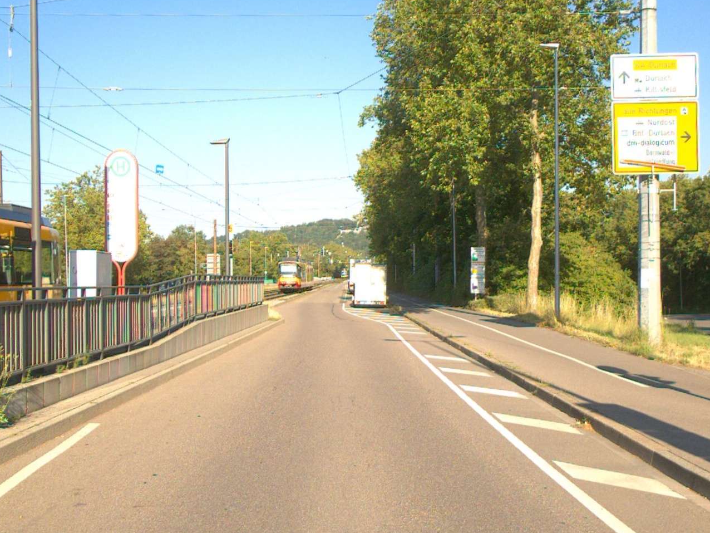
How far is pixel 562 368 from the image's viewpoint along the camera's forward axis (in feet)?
52.1

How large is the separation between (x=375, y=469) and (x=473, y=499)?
1.31 metres

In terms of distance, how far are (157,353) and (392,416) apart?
5.73 metres

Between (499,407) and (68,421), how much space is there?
528 centimetres

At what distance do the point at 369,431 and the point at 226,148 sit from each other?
56.3ft

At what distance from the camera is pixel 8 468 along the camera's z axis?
23.8ft

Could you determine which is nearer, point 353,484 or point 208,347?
point 353,484

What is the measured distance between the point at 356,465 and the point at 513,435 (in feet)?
7.66

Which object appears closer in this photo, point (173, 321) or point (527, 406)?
point (527, 406)

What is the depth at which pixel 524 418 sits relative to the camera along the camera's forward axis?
34.7 feet

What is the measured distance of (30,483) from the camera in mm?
6809

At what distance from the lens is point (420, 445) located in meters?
8.68

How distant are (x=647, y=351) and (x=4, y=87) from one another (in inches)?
609

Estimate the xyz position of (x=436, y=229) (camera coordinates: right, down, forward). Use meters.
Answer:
(5.80, -2.49, 63.85)

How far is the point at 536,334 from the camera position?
25110 millimetres

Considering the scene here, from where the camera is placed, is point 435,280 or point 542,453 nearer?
point 542,453

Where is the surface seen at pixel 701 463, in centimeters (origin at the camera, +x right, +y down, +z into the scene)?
(284, 154, 734)

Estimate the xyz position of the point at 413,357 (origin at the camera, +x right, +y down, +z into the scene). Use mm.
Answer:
(1258, 1844, 19163)

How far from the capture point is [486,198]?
163 ft

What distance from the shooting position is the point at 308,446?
851 centimetres

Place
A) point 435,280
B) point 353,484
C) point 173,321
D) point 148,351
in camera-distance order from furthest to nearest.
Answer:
point 435,280 > point 173,321 > point 148,351 > point 353,484

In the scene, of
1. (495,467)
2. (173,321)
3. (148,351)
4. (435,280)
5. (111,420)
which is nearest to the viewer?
(495,467)

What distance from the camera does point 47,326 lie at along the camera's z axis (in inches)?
401
